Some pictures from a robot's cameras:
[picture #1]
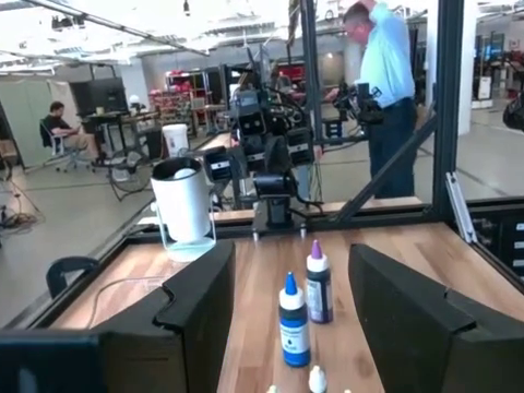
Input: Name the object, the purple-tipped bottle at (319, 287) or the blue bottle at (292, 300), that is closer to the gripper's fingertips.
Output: blue bottle
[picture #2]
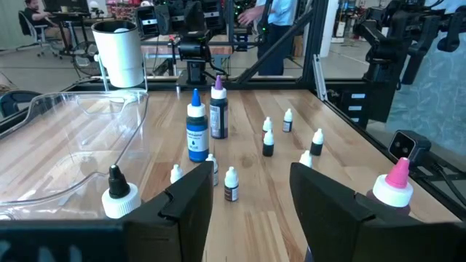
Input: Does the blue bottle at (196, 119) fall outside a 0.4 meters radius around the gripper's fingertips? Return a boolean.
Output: false
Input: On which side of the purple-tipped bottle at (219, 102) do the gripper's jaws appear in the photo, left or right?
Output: right
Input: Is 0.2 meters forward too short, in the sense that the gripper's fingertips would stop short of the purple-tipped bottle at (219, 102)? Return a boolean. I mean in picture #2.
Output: true
